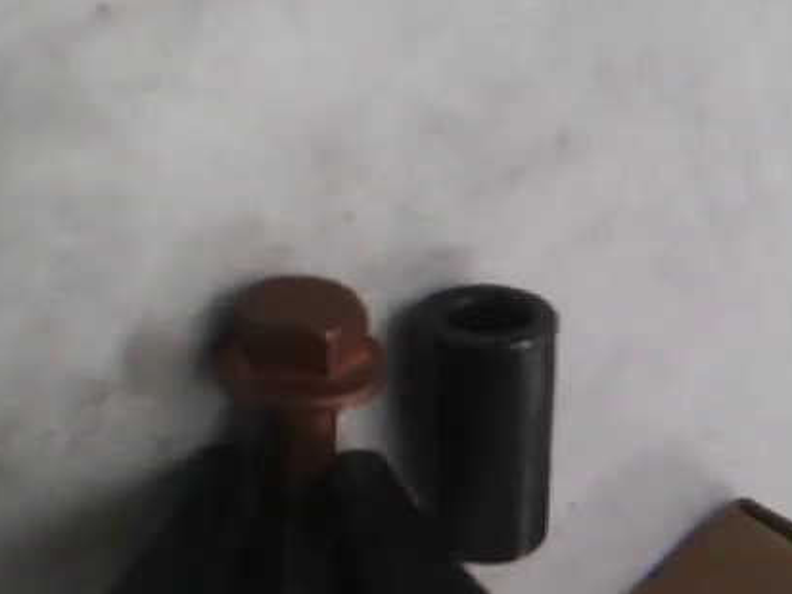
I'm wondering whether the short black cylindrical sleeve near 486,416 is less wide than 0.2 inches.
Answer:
Nope.
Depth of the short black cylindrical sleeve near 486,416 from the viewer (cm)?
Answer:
The short black cylindrical sleeve near 486,416 is at a depth of 10.9 centimeters.
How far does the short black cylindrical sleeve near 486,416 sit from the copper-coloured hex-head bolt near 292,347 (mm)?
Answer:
The segment joining the copper-coloured hex-head bolt near 292,347 and the short black cylindrical sleeve near 486,416 has a length of 25 millimeters.
